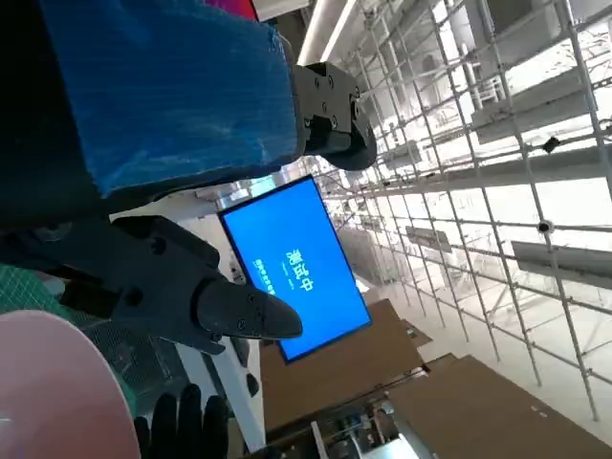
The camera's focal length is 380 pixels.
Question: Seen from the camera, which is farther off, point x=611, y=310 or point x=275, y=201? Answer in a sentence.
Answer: Between point x=611, y=310 and point x=275, y=201, the one lying at greater depth is point x=611, y=310.

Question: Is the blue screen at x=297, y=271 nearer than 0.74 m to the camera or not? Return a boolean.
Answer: false

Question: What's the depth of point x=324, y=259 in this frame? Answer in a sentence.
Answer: Seen from the camera, point x=324, y=259 lies at a depth of 1.38 m.

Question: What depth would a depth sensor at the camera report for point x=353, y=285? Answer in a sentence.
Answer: From the viewpoint of this photo, point x=353, y=285 is 1.37 m away.

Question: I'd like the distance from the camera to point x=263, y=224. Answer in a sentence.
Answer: From the viewpoint of this photo, point x=263, y=224 is 1.37 m away.

